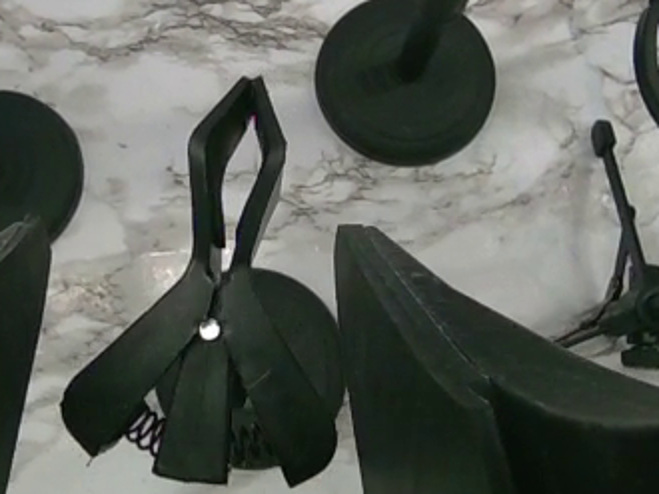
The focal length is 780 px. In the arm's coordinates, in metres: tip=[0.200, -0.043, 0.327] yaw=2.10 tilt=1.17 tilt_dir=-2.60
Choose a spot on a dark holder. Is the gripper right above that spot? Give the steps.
Dark holder: at (406, 75)
Spot straight below the gripper: (198, 246)
Offset right in the image ≈ 0.099 m
Offset up in the image ≈ 0.151 m
Image right, in the arm's axes = (cos(yaw), sin(yaw)) = (cos(2.10), sin(2.10)) = (-0.505, 0.863)
Image up, in the arm's axes = (-sin(yaw), cos(yaw)) = (-0.863, -0.505)
Move = offset right * image right + offset up * image up = 0.099 * (-0.505, 0.863) + 0.151 * (-0.863, -0.505) = (-0.180, 0.009) m
New position = tip + move = (0.200, -0.043) + (-0.180, 0.009) = (0.020, -0.034) m
Distance to move = sqrt((-0.180)^2 + 0.009^2) = 0.180 m
Lined up (within 0.02 m)? 0.180 >= 0.02, so no
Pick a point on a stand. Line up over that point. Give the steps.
Stand: at (646, 315)
Spot straight below the gripper: (198, 246)
Offset right in the image ≈ 0.196 m
Offset up in the image ≈ 0.006 m, after correcting for the viewing angle (in raw pixels, the point is below the landing spot)
Image right, in the arm's axes = (cos(yaw), sin(yaw)) = (cos(2.10), sin(2.10)) = (-0.505, 0.863)
Image up, in the arm's axes = (-sin(yaw), cos(yaw)) = (-0.863, -0.505)
Move = offset right * image right + offset up * image up = 0.196 * (-0.505, 0.863) + 0.006 * (-0.863, -0.505) = (-0.104, 0.166) m
New position = tip + move = (0.200, -0.043) + (-0.104, 0.166) = (0.096, 0.123) m
Distance to move = sqrt((-0.104)^2 + 0.166^2) = 0.196 m
Lined up already (within 0.02 m)? 0.196 >= 0.02, so no
